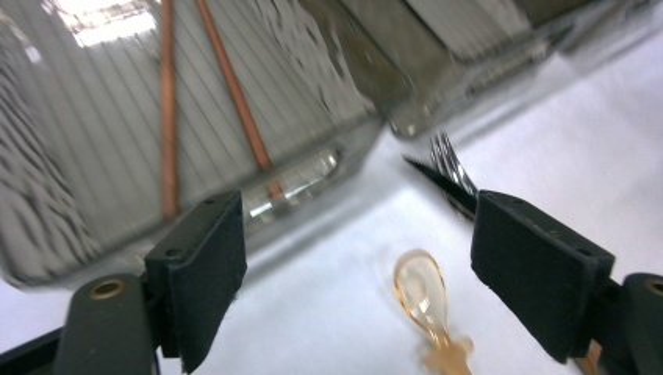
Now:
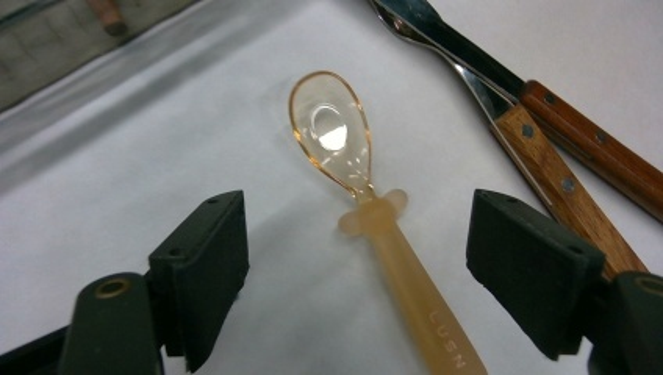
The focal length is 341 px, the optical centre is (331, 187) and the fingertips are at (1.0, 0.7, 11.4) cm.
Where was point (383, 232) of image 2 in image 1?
[457, 369]
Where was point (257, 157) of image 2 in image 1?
[364, 301]
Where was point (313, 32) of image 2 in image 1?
[406, 213]
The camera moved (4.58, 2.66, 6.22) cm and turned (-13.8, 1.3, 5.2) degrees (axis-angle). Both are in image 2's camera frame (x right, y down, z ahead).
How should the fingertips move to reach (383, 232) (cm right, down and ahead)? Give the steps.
In image 1: (457, 369)
Lens distortion: small
Without the rotation = (457, 369) rotated by (13.8, -1.3, -5.2) degrees = (449, 263)
Parallax in x = 449 - 383 = 66 px
Pixels from centre = 449 - 331 = 118 px
Depth = (focal length × move right - pixels from centre × move ahead) / parallax = (341 × 4.58 - 118 × 6.22) / 66 = (1561.78 - 733.96) / 66 = 827.82 / 66 = 12.5 cm
Right of the camera = (x - centre x) × depth / focal length = (383 - 331) × 12.5 / 341 = 1.9 cm
Down from the camera = (y - centre y) × depth / focal length = (232 - 187) × 12.5 / 341 = 1.6 cm
From the fingertips = (right, down, depth) - fingertips = (1.9, 1.6, 12.5) - (1.0, 0.7, 11.4) = (0.9, 0.9, 1.1) cm
Between the fingers? maybe
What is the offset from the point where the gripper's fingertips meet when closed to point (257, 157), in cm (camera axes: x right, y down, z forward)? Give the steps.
In image 1: (364, 301)
Lens distortion: small
Without the rotation = (364, 301) rotated by (13.8, -1.3, -5.2) degrees = (361, 212)
Parallax in x = 361 - 257 = 104 px
Pixels from centre = 361 - 331 = 30 px
Depth = (focal length × move right - pixels from centre × move ahead) / parallax = (341 × 4.58 - 30 × 6.22) / 104 = (1561.78 - 186.6) / 104 = 1375.18 / 104 = 13.2 cm
Right of the camera = (x - centre x) × depth / focal length = (257 - 331) × 13.2 / 341 = -2.9 cm
Down from the camera = (y - centre y) × depth / focal length = (157 - 187) × 13.2 / 341 = -1.2 cm
From the fingertips = (right, down, depth) - fingertips = (-2.9, -1.2, 13.2) - (1.0, 0.7, 11.4) = (-3.9, -1.9, 1.8) cm
Between the fingers? no
